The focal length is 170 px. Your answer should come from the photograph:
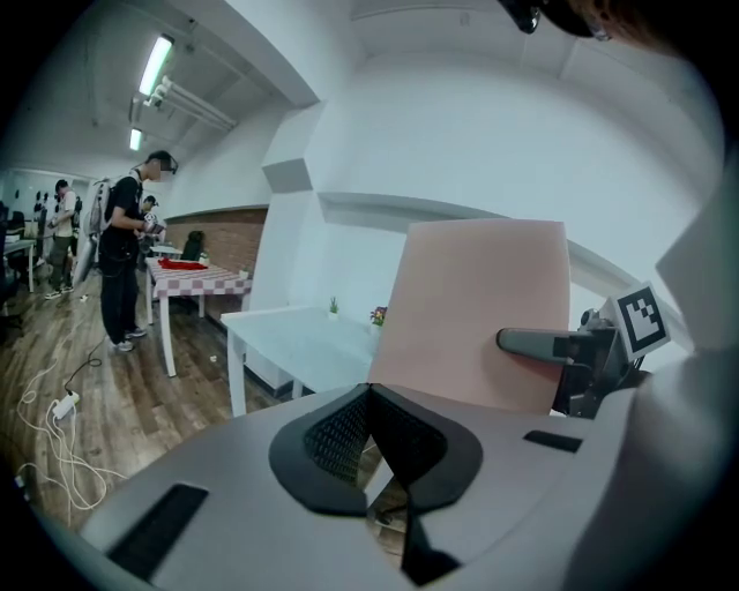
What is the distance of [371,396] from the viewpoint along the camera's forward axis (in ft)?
0.323

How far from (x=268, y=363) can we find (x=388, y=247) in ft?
3.775

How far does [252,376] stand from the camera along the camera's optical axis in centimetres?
117.9

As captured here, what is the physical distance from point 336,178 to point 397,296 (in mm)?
1009

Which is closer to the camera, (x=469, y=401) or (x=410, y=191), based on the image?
(x=469, y=401)

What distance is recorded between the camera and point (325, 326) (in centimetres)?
80.8

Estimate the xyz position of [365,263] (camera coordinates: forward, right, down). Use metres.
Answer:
(1.053, -0.025, -0.202)

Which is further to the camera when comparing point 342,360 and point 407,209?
point 407,209

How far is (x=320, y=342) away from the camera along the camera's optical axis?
61.9cm

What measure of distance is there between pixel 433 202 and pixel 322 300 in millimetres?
893

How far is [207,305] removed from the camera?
1.780 metres

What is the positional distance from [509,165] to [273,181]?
145.1 cm

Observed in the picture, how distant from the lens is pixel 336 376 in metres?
0.438

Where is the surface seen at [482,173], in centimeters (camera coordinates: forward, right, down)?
(67.7, 56.3, -61.8)

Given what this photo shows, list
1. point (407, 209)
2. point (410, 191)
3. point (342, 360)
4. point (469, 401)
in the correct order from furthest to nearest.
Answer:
point (407, 209), point (410, 191), point (342, 360), point (469, 401)

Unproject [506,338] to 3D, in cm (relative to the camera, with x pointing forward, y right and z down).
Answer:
(16.1, 15.1, 4.7)

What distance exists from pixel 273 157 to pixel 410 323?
1.349 metres

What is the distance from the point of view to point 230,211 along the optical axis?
1559 millimetres

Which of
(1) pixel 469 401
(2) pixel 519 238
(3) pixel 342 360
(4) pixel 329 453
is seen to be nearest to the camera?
(4) pixel 329 453

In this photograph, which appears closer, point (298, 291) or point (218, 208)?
point (298, 291)

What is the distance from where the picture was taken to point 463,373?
179 millimetres

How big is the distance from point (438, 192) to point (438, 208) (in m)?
0.100

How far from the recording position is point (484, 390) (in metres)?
0.160
